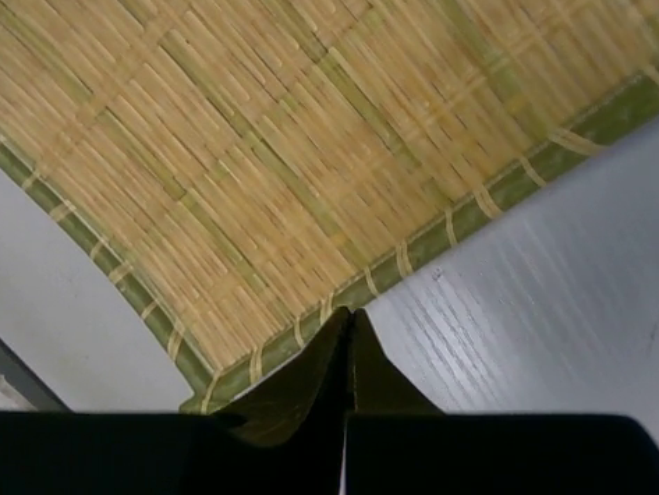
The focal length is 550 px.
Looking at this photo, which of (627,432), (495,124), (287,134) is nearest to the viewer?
(627,432)

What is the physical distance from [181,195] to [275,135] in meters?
0.043

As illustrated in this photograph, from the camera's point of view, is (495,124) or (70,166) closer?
(495,124)

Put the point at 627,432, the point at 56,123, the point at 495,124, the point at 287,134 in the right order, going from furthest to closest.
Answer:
the point at 56,123 → the point at 287,134 → the point at 495,124 → the point at 627,432

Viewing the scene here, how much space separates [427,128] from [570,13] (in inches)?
1.84

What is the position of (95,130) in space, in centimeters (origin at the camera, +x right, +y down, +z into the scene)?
(-7.9, -4.0, 19.1)

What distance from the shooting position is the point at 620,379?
177 mm

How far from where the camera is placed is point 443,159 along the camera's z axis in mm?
157

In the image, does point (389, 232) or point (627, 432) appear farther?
point (389, 232)

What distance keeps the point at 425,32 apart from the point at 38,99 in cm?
13.2

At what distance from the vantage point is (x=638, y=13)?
127mm

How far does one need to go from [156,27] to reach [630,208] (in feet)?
0.491

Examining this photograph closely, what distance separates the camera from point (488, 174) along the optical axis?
0.154 meters

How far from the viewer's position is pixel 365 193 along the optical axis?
16.9 centimetres

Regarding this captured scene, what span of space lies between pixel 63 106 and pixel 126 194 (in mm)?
35

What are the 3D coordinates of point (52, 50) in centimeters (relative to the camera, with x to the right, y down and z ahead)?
(-8.8, -6.3, 18.0)

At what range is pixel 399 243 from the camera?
0.563 feet

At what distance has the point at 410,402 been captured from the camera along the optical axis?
83 mm

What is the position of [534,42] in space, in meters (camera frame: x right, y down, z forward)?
(0.053, -0.053, 0.137)

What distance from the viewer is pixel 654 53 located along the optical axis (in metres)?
0.129

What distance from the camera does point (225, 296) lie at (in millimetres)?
202

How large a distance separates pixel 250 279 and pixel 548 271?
100 mm
